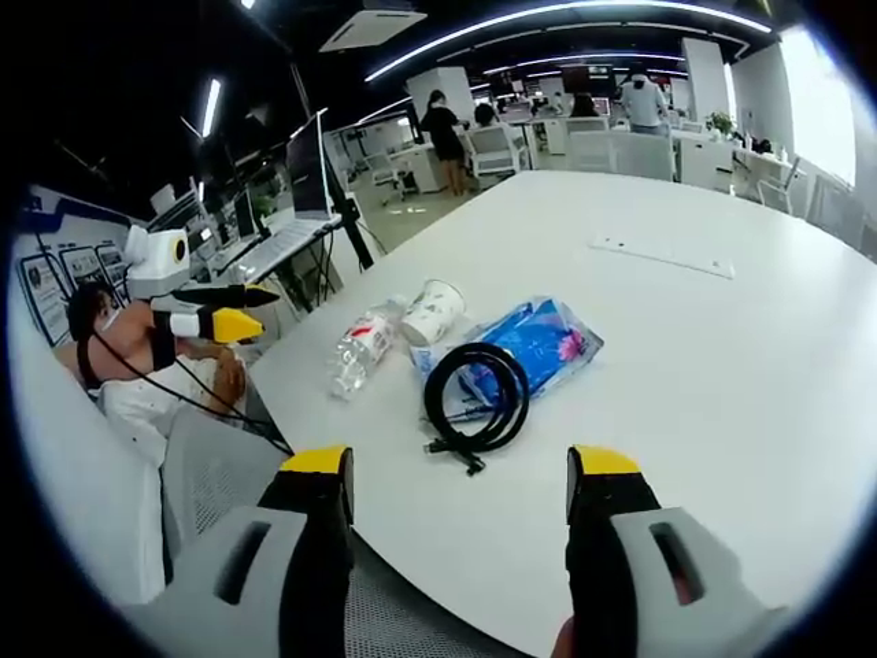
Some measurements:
The width across the cup works out to 5.9 centimetres.
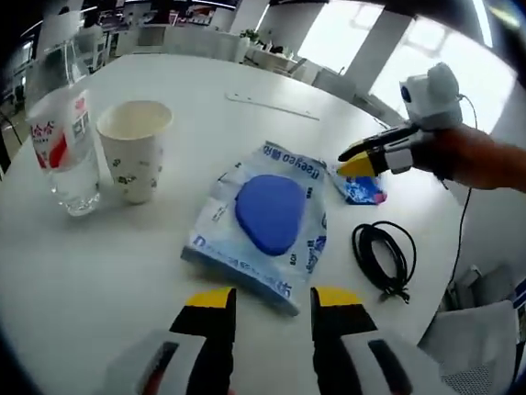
The width across the blue disc works out to 7.4 centimetres.
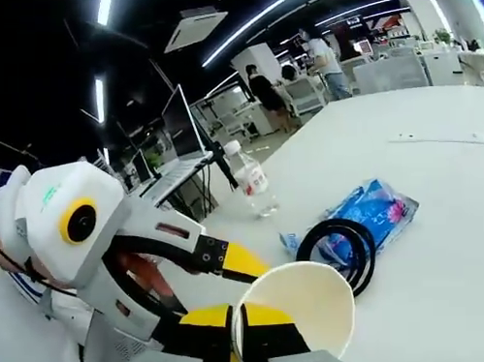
The width across the bottle works out to 5.6 centimetres.
